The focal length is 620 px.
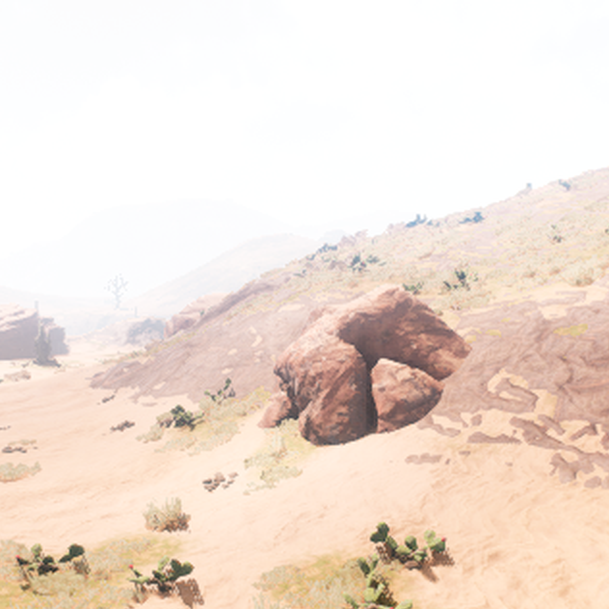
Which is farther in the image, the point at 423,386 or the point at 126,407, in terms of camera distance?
the point at 126,407

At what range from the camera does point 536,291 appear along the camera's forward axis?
14047 mm

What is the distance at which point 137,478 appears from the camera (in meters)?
11.3

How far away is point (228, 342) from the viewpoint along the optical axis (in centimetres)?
1916

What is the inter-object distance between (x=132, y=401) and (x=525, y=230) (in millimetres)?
13219

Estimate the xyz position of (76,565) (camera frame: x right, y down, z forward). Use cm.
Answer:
(-280, 321, 708)

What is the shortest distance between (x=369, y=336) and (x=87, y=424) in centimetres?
915

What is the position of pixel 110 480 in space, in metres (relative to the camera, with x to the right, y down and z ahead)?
(-3.73, 3.42, 11.31)

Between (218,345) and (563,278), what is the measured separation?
10056mm

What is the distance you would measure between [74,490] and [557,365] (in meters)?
8.87

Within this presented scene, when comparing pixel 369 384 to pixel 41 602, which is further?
pixel 369 384

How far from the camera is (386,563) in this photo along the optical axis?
6920 millimetres

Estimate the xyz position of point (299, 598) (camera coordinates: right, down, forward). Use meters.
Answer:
(-0.06, 3.02, 6.01)

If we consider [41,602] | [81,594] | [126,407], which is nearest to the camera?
[41,602]

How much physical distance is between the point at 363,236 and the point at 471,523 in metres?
21.0

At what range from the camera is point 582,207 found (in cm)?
2034

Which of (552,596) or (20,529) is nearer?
(552,596)

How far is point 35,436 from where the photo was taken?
632 inches

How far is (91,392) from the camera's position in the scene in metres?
24.4

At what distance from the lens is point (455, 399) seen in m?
11.2

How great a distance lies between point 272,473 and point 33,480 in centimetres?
492

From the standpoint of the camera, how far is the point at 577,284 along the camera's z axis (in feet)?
43.2

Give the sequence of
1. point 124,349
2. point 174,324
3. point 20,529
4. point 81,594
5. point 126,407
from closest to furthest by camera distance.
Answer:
point 81,594, point 20,529, point 126,407, point 174,324, point 124,349
